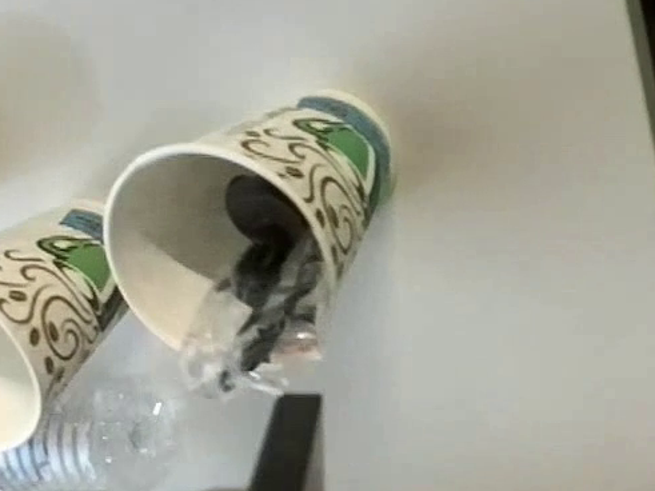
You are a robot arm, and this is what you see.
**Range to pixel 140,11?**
Its depth is about 0.445 m.

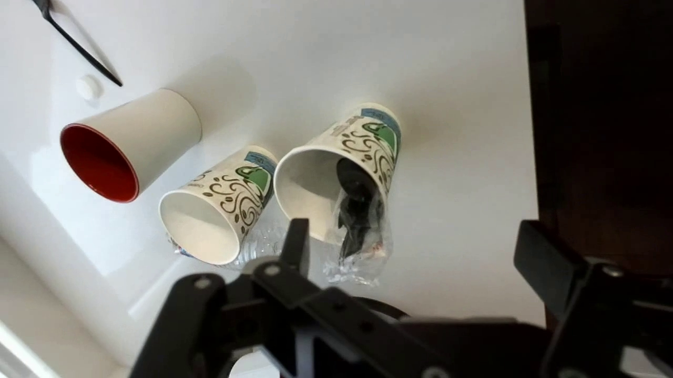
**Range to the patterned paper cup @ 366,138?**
Its depth is about 0.287 m.

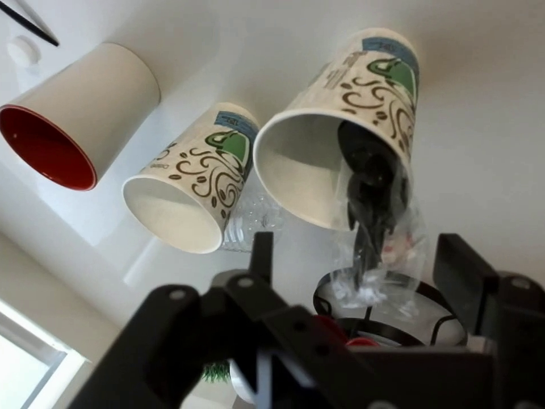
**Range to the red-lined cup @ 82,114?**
Its depth is about 0.314 m.

